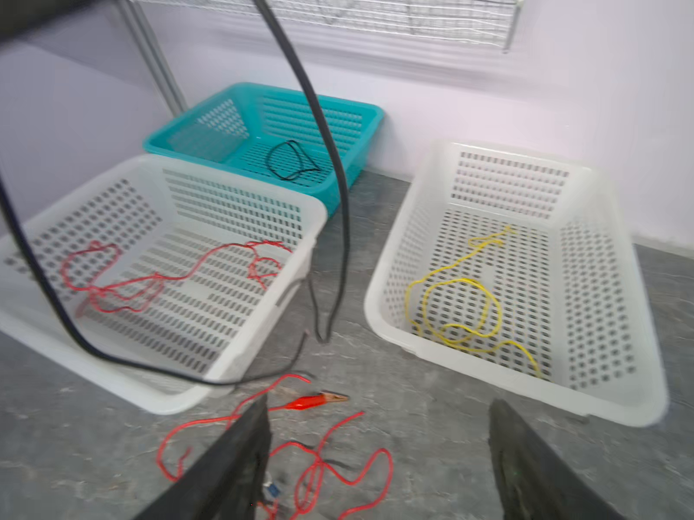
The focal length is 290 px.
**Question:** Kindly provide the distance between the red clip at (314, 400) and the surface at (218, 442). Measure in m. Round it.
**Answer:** ~0.27 meters

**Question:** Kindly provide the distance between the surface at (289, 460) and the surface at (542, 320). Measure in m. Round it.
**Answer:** ~0.34 meters

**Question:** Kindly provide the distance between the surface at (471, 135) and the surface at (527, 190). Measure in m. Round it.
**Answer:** ~0.13 meters

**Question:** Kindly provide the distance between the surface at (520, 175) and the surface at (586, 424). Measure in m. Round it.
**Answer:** ~0.32 meters

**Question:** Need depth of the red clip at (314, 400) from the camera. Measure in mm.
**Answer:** Depth: 334 millimeters.

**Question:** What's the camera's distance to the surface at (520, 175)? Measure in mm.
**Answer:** About 431 millimeters.

